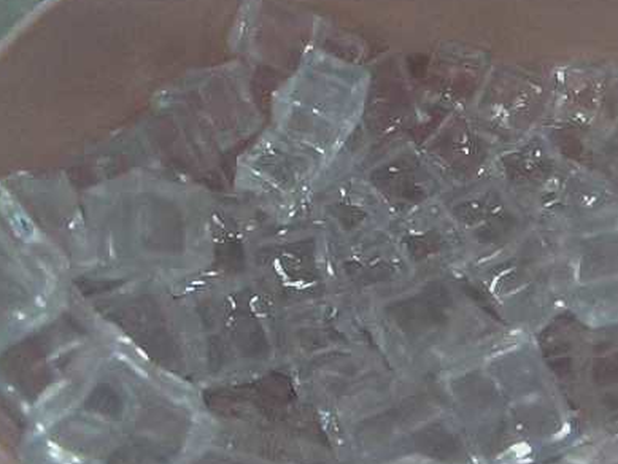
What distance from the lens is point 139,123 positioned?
0.212 m

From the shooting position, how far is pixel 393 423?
0.160m

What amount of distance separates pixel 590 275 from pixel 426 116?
0.263 ft

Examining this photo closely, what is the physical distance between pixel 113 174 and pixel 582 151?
0.134m

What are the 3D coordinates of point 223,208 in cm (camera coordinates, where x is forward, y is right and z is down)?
(20.2, -2.3, -0.6)

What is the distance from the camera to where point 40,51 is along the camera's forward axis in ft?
0.625

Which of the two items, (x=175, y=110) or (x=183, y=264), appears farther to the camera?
(x=175, y=110)

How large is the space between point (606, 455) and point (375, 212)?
9.9cm

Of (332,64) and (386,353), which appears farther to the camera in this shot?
(332,64)

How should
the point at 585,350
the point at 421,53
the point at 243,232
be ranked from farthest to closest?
the point at 421,53 > the point at 243,232 > the point at 585,350

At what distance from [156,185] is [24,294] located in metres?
0.055

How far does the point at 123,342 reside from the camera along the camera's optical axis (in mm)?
135

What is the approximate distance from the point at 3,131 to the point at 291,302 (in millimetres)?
82

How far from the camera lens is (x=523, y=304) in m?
0.188

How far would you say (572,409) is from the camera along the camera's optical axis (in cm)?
16.6

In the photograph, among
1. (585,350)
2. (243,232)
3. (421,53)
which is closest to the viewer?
(585,350)

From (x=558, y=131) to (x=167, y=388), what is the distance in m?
0.149

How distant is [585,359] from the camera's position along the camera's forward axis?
173 millimetres

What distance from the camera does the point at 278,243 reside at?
204mm

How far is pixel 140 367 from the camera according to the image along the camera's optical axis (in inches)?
5.16

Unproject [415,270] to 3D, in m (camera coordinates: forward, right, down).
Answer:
(0.202, 0.029, 0.011)

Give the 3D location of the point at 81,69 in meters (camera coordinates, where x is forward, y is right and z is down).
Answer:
(0.201, -0.061, -0.044)

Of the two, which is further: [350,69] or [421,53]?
[421,53]
